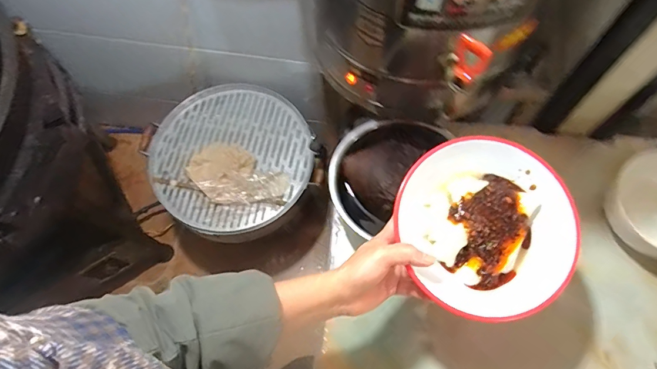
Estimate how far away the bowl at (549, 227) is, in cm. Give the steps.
Opposite edges: (393, 228), (581, 228)
Physical span ~ 21.3 cm
Span in pixels = 581 - 393 = 188 px
Focal length ~ 410 px
Depth = focal length * physical span / span in pixels = 410 * 21.3 / 188 = 46.5 cm
